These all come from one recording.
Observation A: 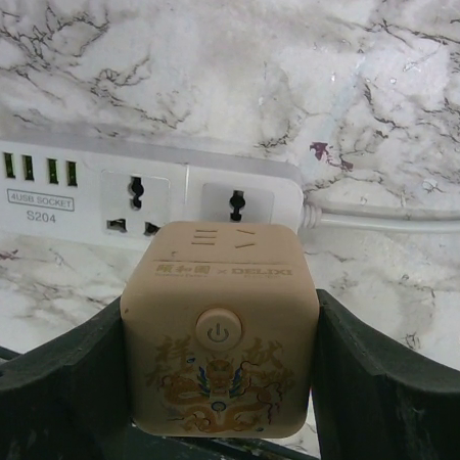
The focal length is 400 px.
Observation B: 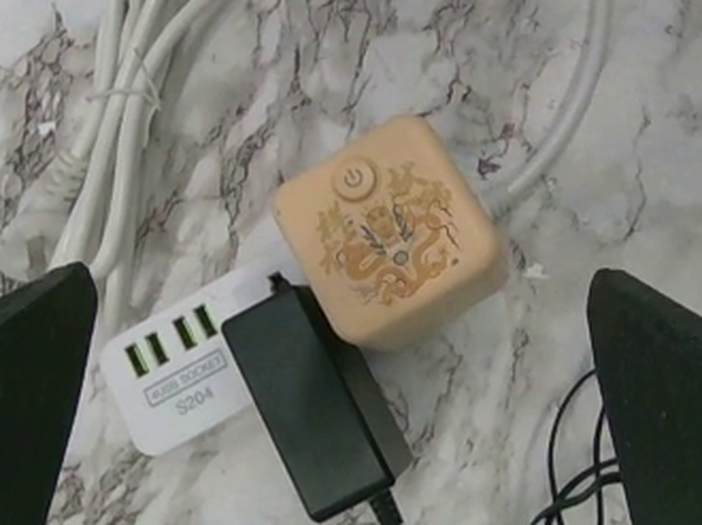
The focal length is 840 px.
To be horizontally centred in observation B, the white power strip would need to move right.
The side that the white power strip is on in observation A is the left.
